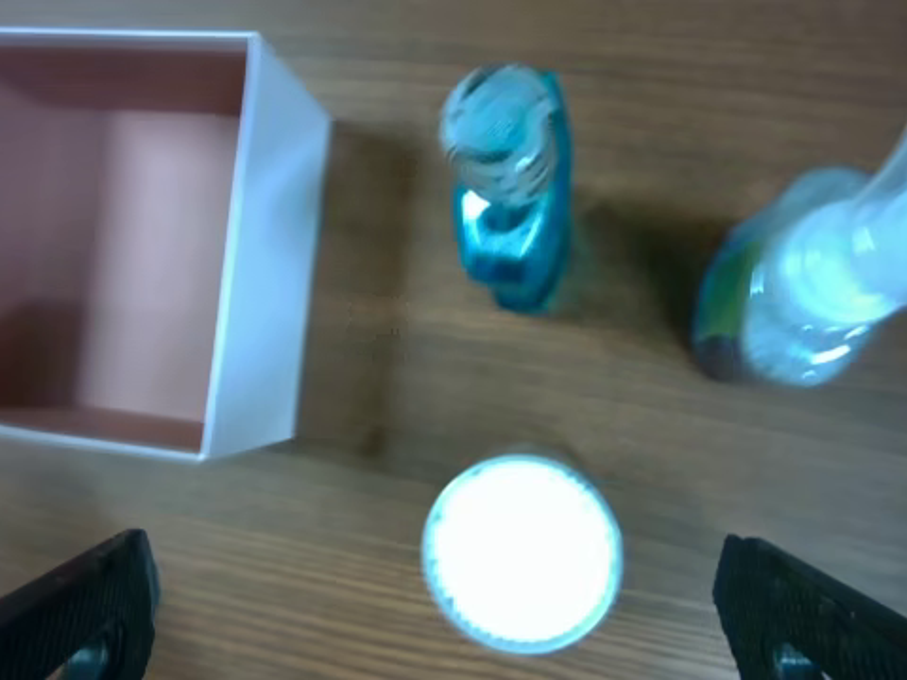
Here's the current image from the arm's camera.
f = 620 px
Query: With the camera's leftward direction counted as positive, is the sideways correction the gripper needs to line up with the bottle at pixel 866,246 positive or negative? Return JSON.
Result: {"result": "negative"}
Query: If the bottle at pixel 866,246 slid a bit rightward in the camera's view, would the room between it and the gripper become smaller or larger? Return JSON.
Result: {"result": "larger"}
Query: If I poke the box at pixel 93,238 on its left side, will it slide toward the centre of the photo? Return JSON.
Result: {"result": "yes"}
